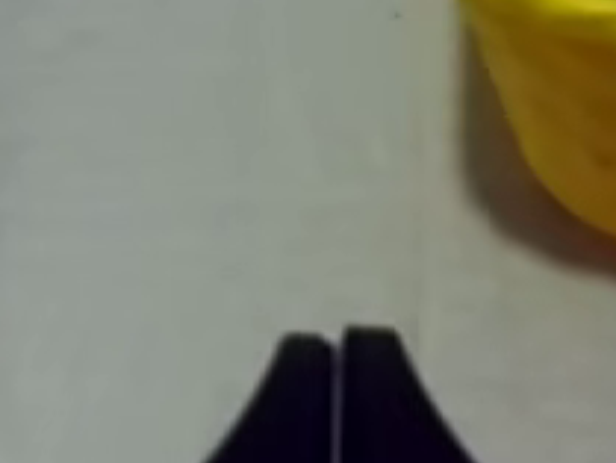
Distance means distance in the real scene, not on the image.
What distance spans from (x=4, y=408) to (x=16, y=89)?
0.132 metres

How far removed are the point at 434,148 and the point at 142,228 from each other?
0.093 metres

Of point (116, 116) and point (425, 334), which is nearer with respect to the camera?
point (425, 334)

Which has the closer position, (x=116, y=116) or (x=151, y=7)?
(x=116, y=116)

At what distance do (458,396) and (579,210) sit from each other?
0.061 m

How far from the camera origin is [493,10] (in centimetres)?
25.2

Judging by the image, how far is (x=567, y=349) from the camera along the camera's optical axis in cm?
30.3

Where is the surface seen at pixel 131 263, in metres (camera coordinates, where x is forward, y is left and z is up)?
(0.344, 0.053, -0.010)

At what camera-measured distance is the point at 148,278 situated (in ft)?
1.115

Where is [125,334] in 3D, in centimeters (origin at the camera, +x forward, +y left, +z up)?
(32.8, 5.3, -3.0)

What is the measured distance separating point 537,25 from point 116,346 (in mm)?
155

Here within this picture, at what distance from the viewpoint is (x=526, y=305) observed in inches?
12.33

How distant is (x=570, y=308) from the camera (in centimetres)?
31.1

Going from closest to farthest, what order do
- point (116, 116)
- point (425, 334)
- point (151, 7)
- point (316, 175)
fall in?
point (425, 334) → point (316, 175) → point (116, 116) → point (151, 7)

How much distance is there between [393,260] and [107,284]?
8.5 centimetres

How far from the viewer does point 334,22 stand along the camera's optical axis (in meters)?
0.397

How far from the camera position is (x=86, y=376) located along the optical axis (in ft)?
1.052

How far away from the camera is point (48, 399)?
0.317 meters

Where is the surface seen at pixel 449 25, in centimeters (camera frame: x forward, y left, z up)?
(38.7, -4.8, 7.1)

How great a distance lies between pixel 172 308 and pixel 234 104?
0.266ft

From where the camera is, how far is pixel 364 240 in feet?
1.102

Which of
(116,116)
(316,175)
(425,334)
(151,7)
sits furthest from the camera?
(151,7)
